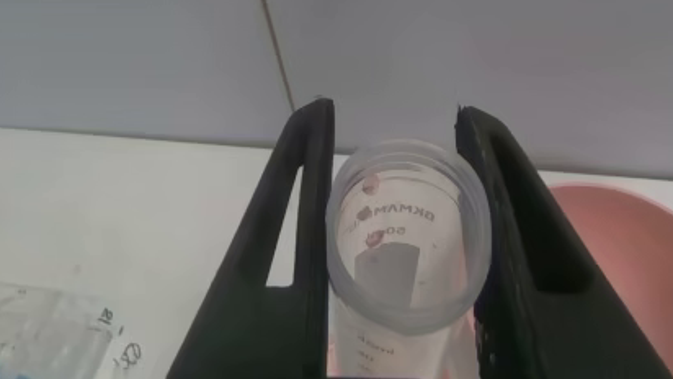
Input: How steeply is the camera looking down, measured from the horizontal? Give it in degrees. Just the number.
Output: 55
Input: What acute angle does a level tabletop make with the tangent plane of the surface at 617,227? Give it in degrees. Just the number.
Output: 67
